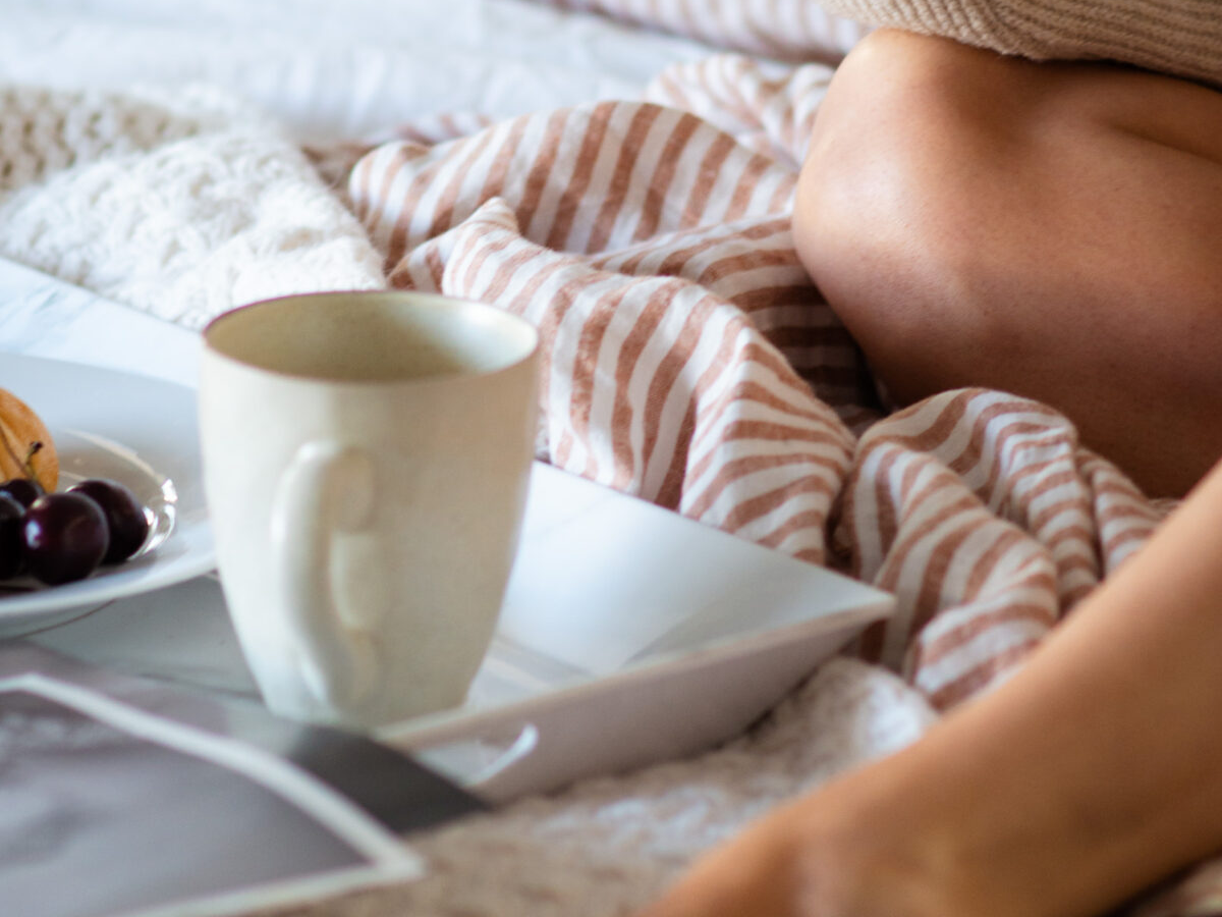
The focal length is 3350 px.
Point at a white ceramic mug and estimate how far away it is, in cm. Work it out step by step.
Location: (368, 493)
Opposite edges: (357, 722), (373, 294)
Span in pixels = √((373 − 357)² + (722 − 294)²) = 428 px
Actual span ≈ 10.5 cm
Depth = focal length × actual span / span in pixels = 3350 × 10.5 / 428 = 82.2 cm
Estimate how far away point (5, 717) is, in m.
0.815
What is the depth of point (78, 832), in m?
0.766
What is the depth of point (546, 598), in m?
0.909
